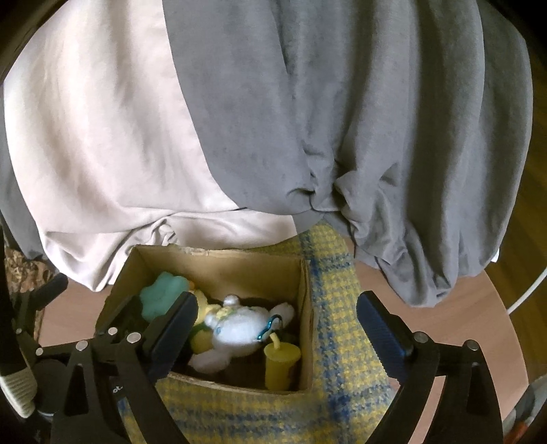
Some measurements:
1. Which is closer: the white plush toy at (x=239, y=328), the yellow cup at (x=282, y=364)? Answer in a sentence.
The yellow cup is in front.
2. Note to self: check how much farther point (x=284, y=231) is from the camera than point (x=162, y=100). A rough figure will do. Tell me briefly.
Something like 194 mm.
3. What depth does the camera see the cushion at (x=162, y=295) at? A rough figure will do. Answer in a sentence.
Its depth is about 237 mm.
